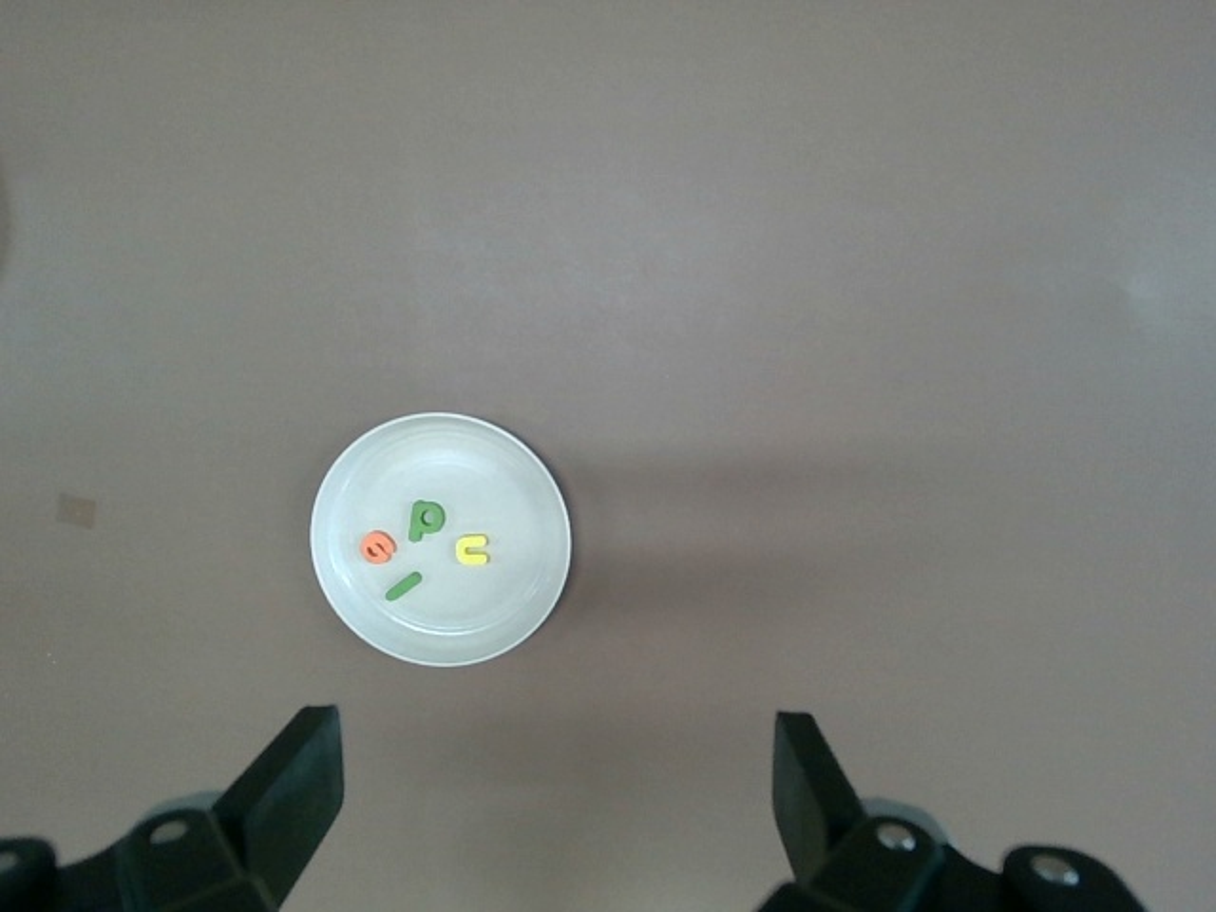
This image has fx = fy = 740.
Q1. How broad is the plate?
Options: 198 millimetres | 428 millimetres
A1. 198 millimetres

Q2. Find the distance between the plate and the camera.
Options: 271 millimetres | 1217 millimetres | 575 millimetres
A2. 575 millimetres

